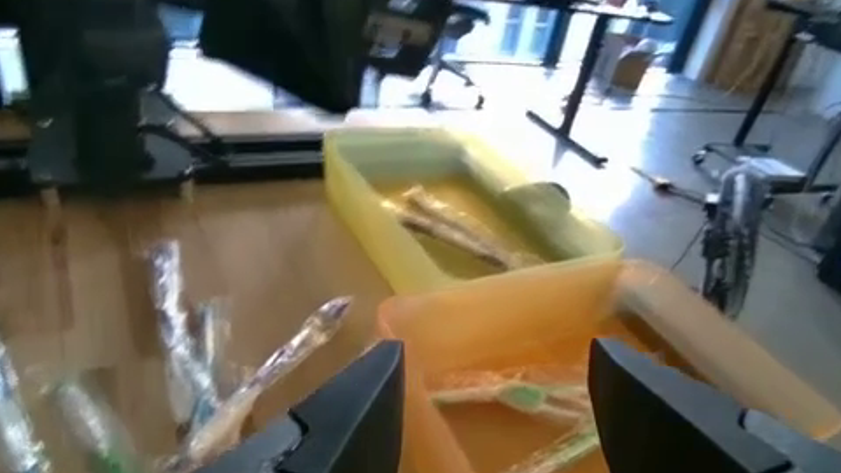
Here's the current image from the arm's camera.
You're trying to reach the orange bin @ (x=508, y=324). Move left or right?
Pretty sure it's right.

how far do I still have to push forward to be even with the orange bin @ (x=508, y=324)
28.7 centimetres in the pointing direction.

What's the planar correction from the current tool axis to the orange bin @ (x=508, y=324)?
Move the gripper 3.1 centimetres to the right and 14.0 centimetres down.

